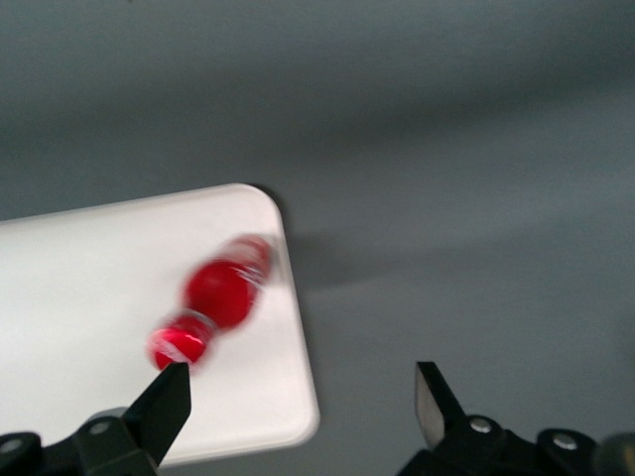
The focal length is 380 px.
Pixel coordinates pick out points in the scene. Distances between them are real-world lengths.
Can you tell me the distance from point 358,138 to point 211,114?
132 mm

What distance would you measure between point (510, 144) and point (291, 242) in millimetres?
223

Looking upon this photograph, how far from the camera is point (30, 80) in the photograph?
327 millimetres

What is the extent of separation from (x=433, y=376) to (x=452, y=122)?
28.1 cm

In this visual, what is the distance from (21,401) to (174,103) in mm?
329

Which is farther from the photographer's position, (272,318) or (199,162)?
(272,318)

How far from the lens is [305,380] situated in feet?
1.248

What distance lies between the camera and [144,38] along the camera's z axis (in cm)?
32.4

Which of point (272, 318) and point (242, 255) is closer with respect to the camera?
point (242, 255)

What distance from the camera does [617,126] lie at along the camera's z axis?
0.352m

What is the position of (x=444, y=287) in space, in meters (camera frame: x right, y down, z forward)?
(0.119, 0.048, 0.373)

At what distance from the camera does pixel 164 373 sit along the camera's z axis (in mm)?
128

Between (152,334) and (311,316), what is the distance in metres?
0.155

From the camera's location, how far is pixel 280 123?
0.340 m

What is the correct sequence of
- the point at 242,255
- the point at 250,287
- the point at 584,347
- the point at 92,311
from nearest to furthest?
the point at 250,287, the point at 242,255, the point at 92,311, the point at 584,347

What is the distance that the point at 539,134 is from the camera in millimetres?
351

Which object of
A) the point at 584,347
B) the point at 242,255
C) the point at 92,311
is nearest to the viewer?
the point at 242,255

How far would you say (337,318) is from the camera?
14.74 inches

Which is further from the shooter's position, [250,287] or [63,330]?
[63,330]

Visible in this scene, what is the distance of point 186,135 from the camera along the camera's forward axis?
0.339 metres

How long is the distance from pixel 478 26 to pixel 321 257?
24.8cm

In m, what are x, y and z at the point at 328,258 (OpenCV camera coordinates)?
(0.006, 0.019, 0.364)

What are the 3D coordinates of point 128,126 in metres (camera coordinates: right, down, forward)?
(-0.171, -0.099, 0.336)
